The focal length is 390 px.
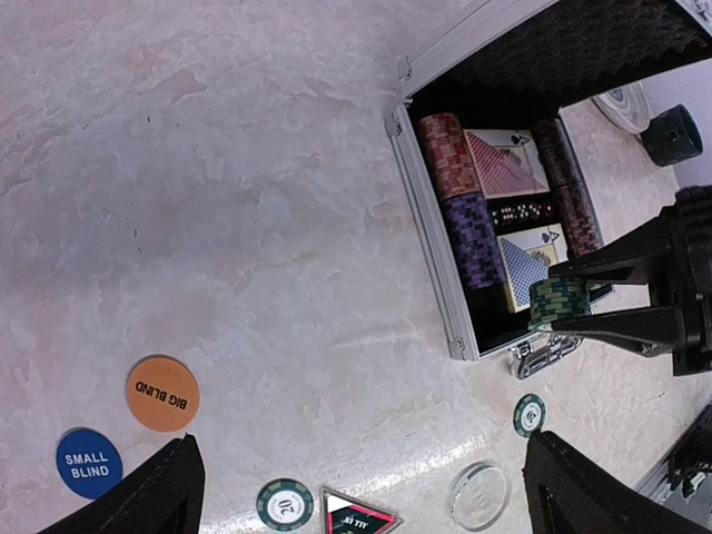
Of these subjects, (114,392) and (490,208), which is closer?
(114,392)

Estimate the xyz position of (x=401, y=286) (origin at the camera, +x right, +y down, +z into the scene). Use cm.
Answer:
(3.3, 1.4, 29.5)

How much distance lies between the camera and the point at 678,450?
412 millimetres

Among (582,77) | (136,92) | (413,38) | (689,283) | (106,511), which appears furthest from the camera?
(413,38)

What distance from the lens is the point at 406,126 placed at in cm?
28.8

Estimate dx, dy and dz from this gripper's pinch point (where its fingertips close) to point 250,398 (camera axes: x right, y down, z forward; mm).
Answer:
(-71, 35, 148)

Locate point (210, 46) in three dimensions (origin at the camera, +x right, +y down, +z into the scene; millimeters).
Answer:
(-121, -183, 273)

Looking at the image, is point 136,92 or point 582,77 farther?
point 582,77

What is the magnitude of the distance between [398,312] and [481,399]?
0.348 ft

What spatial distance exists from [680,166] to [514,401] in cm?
60.5

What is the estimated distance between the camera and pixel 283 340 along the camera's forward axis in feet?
0.843

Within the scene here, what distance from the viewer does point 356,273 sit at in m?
0.284

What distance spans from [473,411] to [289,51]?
1.110 ft

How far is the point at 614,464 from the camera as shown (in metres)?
0.359

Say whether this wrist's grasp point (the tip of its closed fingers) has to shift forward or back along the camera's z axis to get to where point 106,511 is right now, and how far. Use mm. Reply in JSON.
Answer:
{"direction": "back", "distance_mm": 39}

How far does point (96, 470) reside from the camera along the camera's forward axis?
7.56 inches

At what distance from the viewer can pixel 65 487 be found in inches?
7.16

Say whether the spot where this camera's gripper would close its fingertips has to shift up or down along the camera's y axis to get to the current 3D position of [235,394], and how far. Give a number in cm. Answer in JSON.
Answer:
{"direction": "down", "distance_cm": 3.2}

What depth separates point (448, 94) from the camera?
11.59 inches

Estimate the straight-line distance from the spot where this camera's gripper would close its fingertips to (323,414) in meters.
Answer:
0.172

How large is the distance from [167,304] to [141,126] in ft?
0.432

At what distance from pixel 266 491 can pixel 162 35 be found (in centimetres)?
35.9

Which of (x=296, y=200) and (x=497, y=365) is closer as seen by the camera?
(x=296, y=200)

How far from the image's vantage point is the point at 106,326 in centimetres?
21.6

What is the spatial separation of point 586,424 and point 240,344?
1.169ft

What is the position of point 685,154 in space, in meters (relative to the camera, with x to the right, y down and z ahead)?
(0.509, -0.176, 0.441)

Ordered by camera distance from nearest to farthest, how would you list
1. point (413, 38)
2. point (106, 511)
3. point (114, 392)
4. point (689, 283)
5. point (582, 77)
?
point (106, 511) < point (689, 283) < point (114, 392) < point (582, 77) < point (413, 38)
